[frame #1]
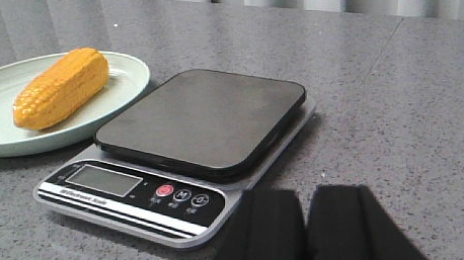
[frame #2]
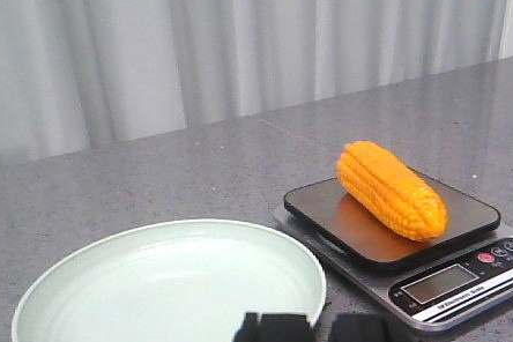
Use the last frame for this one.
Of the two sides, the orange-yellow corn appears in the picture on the right.
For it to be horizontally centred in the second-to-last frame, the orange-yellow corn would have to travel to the right.
